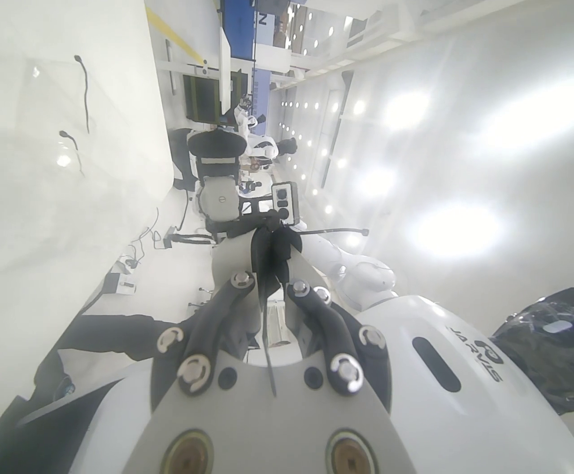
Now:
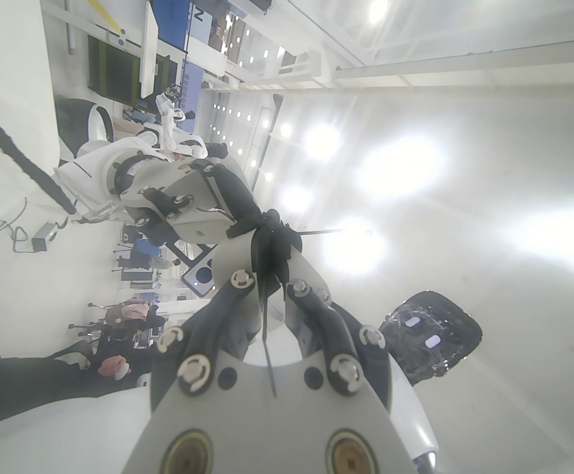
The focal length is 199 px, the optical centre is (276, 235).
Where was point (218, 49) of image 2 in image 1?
[282, 46]
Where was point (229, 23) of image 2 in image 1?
[291, 15]
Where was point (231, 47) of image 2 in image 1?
[294, 38]
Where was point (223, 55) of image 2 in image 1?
[287, 50]
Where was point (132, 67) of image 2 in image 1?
[214, 89]
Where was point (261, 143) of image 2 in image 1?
[331, 129]
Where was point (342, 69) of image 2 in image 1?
[430, 11]
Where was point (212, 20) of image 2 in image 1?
[275, 20]
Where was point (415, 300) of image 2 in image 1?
[563, 297]
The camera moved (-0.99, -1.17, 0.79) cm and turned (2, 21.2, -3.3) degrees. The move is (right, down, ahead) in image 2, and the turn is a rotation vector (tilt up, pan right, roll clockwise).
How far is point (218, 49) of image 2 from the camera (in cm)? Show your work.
In image 1: (282, 46)
Lens distortion: small
With the camera's turn undone = (282, 46) rotated by (-2, -21.2, 3.3) degrees = (218, 49)
Disparity in x = 218 - 218 = 0 px, too small to triangulate
Depth ~ 529.5 cm
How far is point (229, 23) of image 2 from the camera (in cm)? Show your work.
In image 1: (291, 15)
Lens distortion: small
With the camera's turn undone = (291, 15) rotated by (-2, -21.2, 3.3) degrees = (229, 23)
Disparity in x = 229 - 229 = 0 px, too small to triangulate
Depth ~ 521.1 cm
